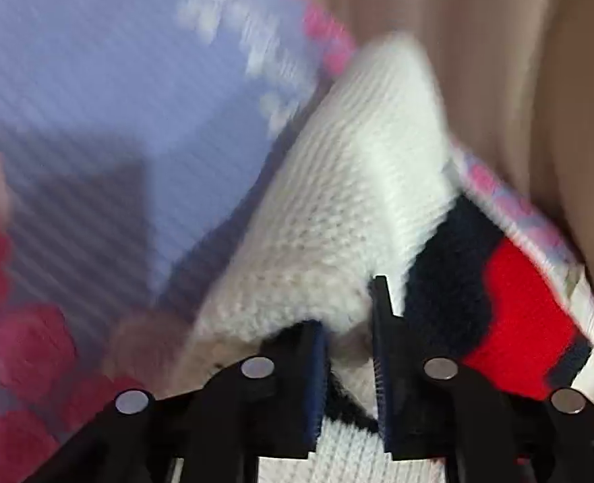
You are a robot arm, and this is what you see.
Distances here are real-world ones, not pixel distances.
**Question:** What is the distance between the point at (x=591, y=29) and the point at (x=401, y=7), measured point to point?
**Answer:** 16.0 cm

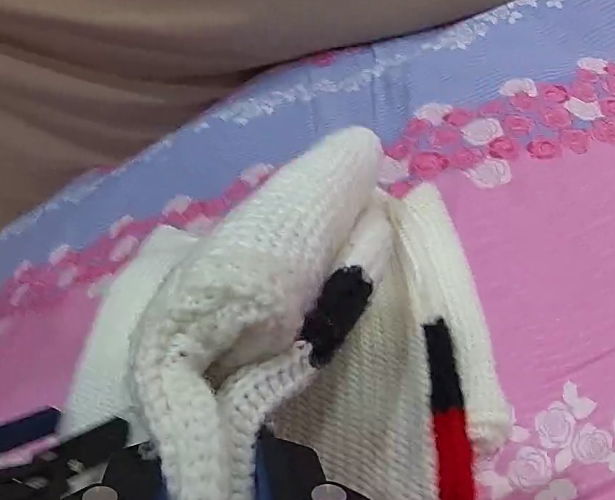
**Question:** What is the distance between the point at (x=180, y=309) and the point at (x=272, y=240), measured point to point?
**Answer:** 3.4 cm

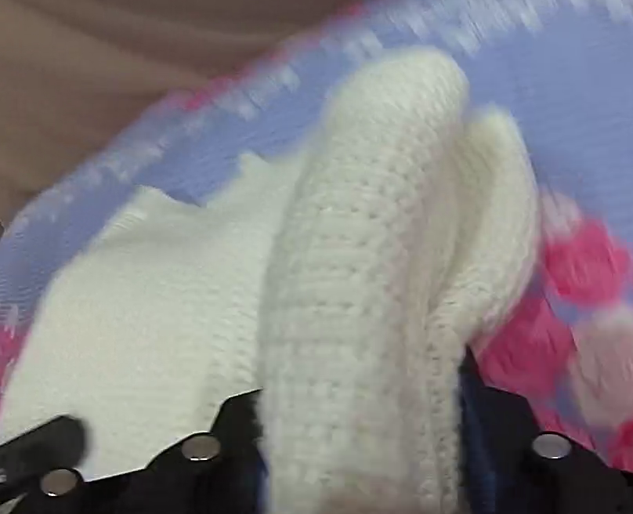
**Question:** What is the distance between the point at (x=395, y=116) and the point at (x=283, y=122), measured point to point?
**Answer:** 17.3 cm

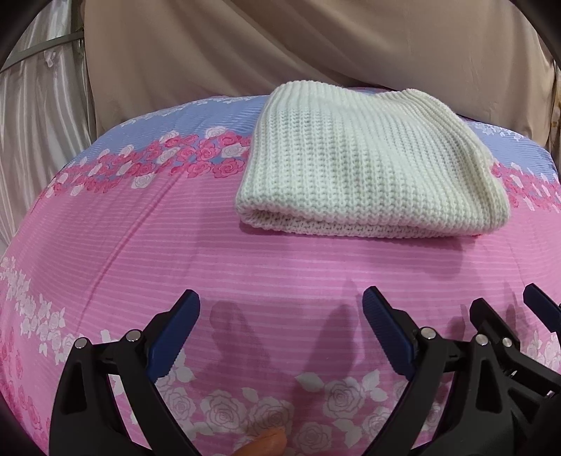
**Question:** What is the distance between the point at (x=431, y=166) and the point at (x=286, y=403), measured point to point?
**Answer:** 19.6 cm

